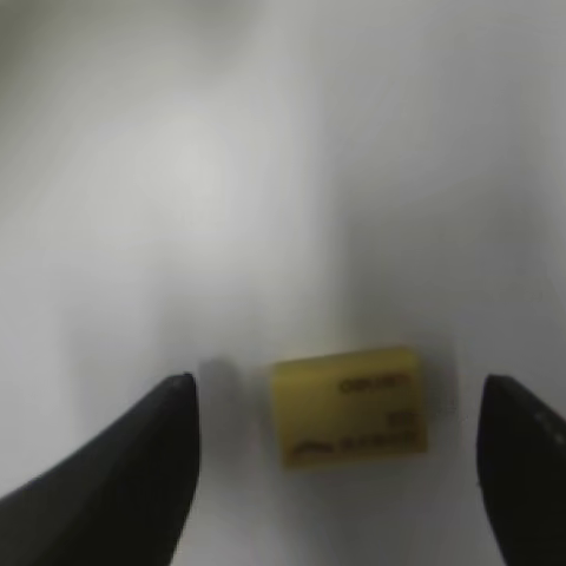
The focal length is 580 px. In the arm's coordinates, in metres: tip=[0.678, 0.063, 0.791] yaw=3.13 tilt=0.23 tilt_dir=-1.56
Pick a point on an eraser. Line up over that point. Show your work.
Eraser: pixel (350, 405)
Going straight down, the gripper lands at: (334, 409)
Error right in the picture: about 0.003 m
Error up in the picture: about 0.001 m
Picture right, in the arm's axes = (cos(yaw), sin(yaw)) = (cos(3.13), sin(3.13)) = (-1.000, 0.012)
Picture up, in the arm's axes = (-sin(yaw), cos(yaw)) = (-0.012, -1.000)
Move = error right * picture right + error up * picture up = 0.003 * (-1.000, 0.012) + 0.001 * (-0.012, -1.000) = (-0.003, -0.001) m
Target = tip + move = (0.678, 0.063) + (-0.003, -0.001) = (0.675, 0.062) m
Distance to move = sqrt((-0.003)^2 + (-0.001)^2) = 0.003 m
Lined up already (within 0.02 m)? 0.003 < 0.02, so yes
